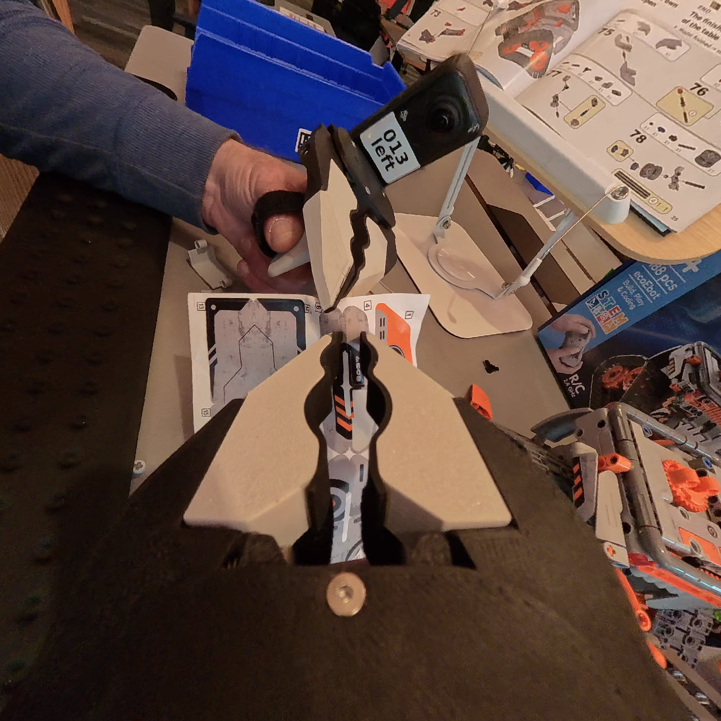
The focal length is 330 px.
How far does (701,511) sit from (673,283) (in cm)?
22.8

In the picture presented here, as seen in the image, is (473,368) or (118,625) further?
(473,368)

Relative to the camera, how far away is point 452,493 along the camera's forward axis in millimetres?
69

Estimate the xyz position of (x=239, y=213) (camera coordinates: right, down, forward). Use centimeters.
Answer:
(-8.9, -10.8, 24.1)

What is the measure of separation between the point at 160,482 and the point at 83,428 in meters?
0.157

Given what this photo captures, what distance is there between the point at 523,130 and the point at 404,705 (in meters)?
0.387

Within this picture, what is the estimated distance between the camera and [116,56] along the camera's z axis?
2.600 m

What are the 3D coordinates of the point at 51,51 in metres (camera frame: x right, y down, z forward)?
(-0.212, -0.212, 0.223)

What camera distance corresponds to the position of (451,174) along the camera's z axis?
0.666m

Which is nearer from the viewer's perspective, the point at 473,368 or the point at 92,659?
the point at 92,659

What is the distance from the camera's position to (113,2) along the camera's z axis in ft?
10.259

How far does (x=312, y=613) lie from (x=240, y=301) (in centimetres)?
14.0

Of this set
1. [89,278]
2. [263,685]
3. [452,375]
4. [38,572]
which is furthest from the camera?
[452,375]

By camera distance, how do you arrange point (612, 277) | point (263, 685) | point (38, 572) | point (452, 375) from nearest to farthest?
point (263, 685), point (38, 572), point (452, 375), point (612, 277)

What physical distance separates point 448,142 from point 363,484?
0.721 ft

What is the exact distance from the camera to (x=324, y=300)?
0.490ft

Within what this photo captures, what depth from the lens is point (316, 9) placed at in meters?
3.718

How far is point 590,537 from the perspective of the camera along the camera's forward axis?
2.45 inches

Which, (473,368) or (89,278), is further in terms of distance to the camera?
(473,368)

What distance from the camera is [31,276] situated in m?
0.213

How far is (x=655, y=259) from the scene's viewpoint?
0.275 metres

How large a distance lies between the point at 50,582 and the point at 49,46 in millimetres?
333

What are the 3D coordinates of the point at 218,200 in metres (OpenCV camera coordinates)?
(-0.110, -0.123, 0.252)
